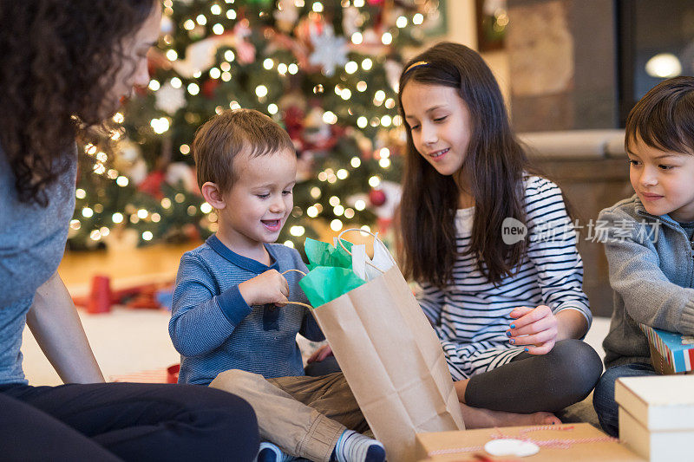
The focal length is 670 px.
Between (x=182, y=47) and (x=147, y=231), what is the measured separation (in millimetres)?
769

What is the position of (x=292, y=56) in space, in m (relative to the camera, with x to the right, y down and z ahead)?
(-0.21, -0.68, 2.63)

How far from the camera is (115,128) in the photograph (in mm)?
1094

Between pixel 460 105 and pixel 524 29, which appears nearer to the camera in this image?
pixel 460 105

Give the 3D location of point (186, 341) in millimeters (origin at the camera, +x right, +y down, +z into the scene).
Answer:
(-274, 190, 1148)

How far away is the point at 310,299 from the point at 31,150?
0.45 metres

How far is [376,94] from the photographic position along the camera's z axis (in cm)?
274

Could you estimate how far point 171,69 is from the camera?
8.69 ft

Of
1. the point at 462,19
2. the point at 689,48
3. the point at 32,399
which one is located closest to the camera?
the point at 32,399

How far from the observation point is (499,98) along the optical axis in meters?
1.42

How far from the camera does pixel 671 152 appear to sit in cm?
121

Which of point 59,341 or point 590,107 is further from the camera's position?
point 590,107

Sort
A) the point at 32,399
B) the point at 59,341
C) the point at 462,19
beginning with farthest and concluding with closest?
the point at 462,19 → the point at 59,341 → the point at 32,399

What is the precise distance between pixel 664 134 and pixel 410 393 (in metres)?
0.66

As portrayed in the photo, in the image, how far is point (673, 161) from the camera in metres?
1.22

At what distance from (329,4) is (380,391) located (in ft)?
6.63

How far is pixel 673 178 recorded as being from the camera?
1.22 metres

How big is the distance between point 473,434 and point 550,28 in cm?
236

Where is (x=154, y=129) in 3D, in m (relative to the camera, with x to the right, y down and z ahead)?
(-0.74, -0.39, 2.59)

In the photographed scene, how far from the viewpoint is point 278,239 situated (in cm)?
251

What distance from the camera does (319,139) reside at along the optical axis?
279cm

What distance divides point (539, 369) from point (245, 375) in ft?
1.66

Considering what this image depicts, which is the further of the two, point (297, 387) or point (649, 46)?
point (649, 46)
